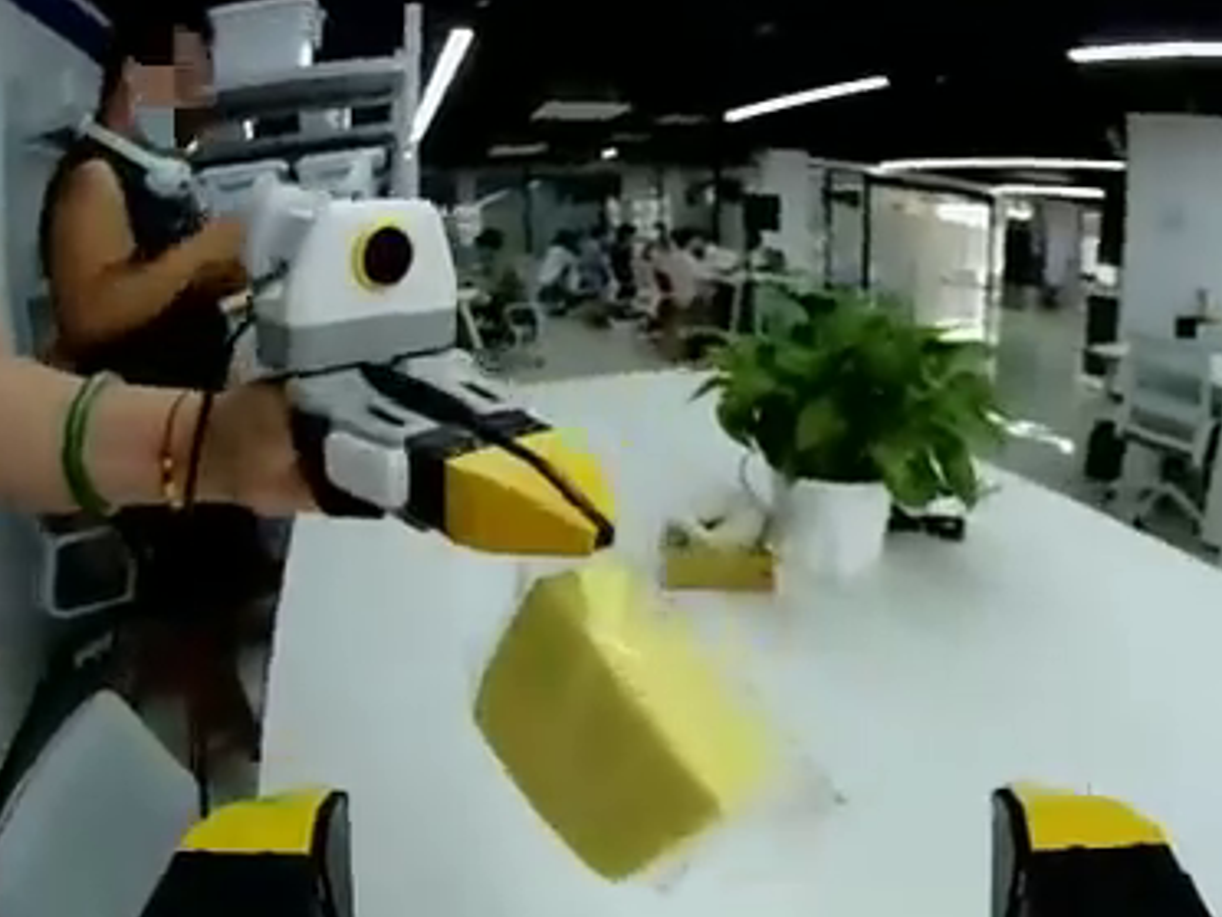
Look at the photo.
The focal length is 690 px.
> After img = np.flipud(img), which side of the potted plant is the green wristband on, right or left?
Left.
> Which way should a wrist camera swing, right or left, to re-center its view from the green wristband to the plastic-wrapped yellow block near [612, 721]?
Right.
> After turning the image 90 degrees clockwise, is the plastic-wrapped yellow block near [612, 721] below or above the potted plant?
Above.
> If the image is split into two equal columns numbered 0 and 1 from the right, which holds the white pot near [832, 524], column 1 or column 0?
Column 0.
